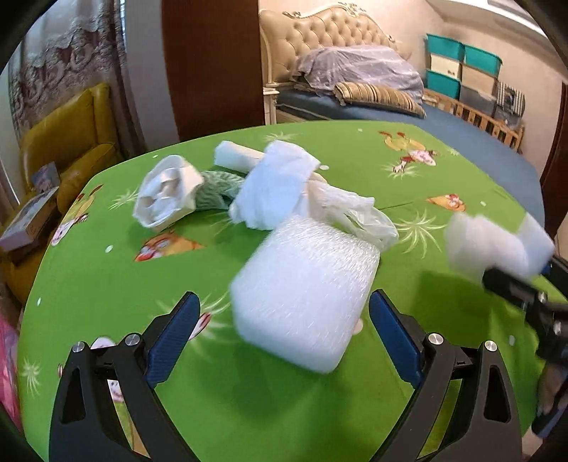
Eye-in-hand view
How far back from the lens is the surface at (214, 404)? (in centimetres) Leave out the unit. -> 9.7
Straight-line distance, the surface at (306, 57) to the surface at (274, 259)? (in centimetres) Leave out the unit. -> 170.4
Estimate the true distance between the surface at (267, 138) and the surface at (195, 280). (in centimetres) Leave out the unit. -> 27.7
Which is more close to camera, the surface at (205, 290) or the surface at (267, 138)? -> surface at (205, 290)
Estimate depth: the surface at (306, 57). (in centimetres) Leave out the unit. -> 119.8
Of the two, the surface at (274, 259) and the surface at (195, 280), which is closest to the camera? -> surface at (274, 259)
